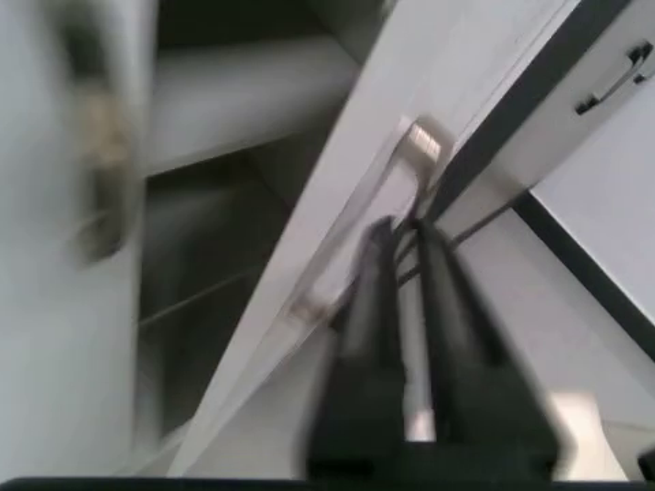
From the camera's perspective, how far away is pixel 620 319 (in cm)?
96.3

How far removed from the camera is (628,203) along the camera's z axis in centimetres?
87.9

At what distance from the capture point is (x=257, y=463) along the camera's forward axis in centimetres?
71.2

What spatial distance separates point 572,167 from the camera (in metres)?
0.946

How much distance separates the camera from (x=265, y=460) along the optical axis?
72.0cm

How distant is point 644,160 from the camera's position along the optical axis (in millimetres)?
843

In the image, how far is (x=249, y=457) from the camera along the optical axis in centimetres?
71.4

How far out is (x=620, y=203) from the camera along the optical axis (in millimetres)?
891

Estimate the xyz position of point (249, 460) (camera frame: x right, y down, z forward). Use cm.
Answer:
(-12.4, 34.1, 71.0)

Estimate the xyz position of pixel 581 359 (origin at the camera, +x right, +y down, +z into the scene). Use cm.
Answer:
(56.1, 25.2, 92.4)

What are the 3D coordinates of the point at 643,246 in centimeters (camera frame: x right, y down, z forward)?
(67.0, 0.1, 87.7)

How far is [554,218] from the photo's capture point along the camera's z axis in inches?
40.09
